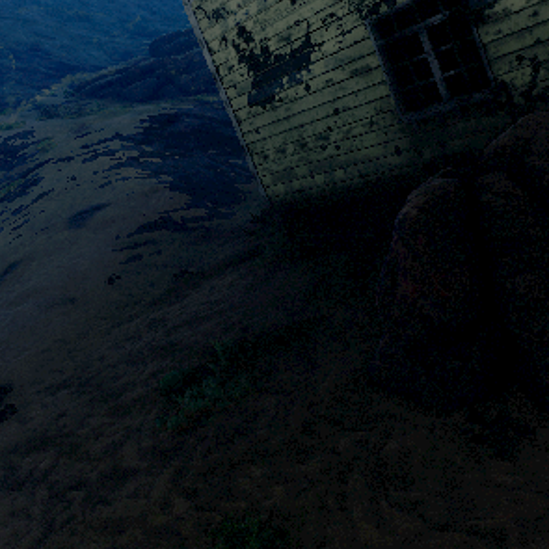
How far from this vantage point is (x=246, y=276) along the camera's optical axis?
11.3m

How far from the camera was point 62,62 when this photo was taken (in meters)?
42.0

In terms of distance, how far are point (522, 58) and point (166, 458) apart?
599 cm

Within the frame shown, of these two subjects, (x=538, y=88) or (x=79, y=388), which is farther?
(x=79, y=388)

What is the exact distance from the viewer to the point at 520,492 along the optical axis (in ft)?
13.5

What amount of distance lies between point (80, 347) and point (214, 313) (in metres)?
2.78

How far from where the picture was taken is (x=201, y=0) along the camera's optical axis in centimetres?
969

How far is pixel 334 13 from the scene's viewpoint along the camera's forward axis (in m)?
8.26

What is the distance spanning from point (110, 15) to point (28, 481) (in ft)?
197

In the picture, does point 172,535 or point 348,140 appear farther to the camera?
point 348,140

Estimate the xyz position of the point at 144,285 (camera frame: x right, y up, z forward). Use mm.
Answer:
(-2943, -186, 13229)

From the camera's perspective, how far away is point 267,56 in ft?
30.9

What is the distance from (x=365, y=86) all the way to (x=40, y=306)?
893cm

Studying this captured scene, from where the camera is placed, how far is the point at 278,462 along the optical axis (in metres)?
5.35

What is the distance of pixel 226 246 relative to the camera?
47.0 ft

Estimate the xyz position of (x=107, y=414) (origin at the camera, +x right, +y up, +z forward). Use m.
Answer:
(-2.14, -1.70, 7.66)

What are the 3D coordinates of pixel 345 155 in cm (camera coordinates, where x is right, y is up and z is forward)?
(109, 192, 937)

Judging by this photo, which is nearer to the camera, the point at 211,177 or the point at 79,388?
the point at 79,388

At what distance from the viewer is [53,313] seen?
42.1 ft

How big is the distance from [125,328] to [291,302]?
3.65 m

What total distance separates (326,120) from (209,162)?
538 inches

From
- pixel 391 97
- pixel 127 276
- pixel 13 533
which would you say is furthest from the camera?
pixel 127 276

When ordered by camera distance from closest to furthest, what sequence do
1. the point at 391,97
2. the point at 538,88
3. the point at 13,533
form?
the point at 13,533 → the point at 538,88 → the point at 391,97
